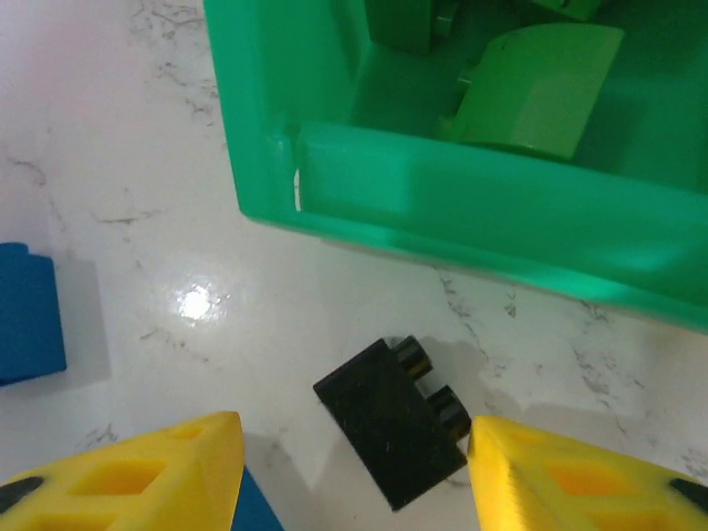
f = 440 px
A horizontal line sweeps up the photo from the bottom edge. Which of the green lego located at column 534, row 85 or the blue lego located at column 30, row 325 does it touch first?
Answer:
The blue lego.
With the camera's rightward direction counted as positive, is the sideways correction the gripper needs to line up with the blue lego located at column 30, row 325 positive or negative?
Answer:
Negative.
If this photo were mirrored horizontally, which would appear on the left, the green lego located at column 534, row 85 or the blue lego located at column 30, row 325?
Answer:
The green lego.
A scanner reads this picture one horizontal line at a time, beginning with the bottom line. Which of the blue lego located at column 30, row 325 or the green lego located at column 534, row 85 does it reach first?
Answer:
The blue lego.
